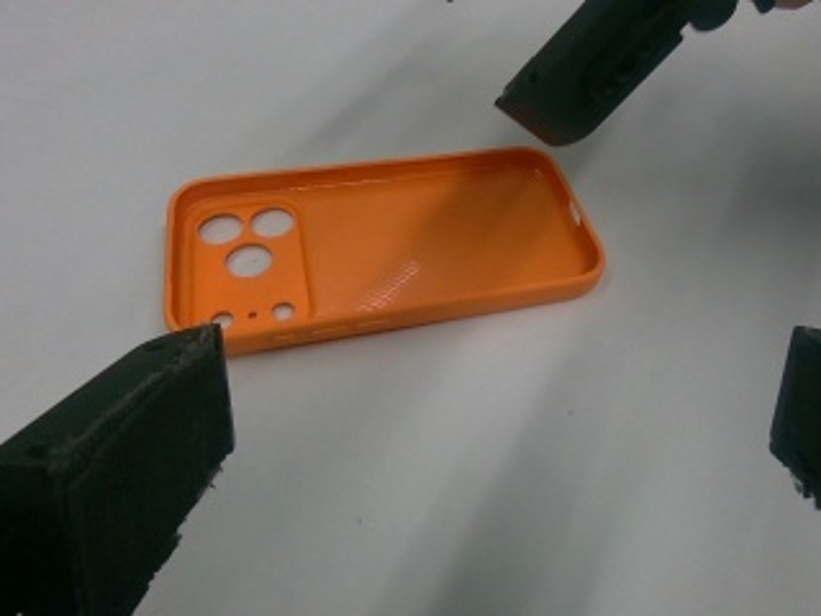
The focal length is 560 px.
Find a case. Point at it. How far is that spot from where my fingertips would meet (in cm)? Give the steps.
Where the fingertips would meet: at (499, 345), depth ≈ 11.4 cm
Case: at (383, 245), depth ≈ 21.6 cm
Ahead = object depth - fingertip depth = 21.6 - 11.4 = 10.2 cm
Right of the fingertips ≈ -3.6 cm
Down from the fingertips ≈ -3.2 cm
Straight-line distance = √(ahead² + right² + down²) = √(10.2² + (-3.6)² + (-3.2)²) = 11.3 cm
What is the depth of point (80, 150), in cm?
24.1
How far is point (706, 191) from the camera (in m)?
0.25
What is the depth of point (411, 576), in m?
0.15
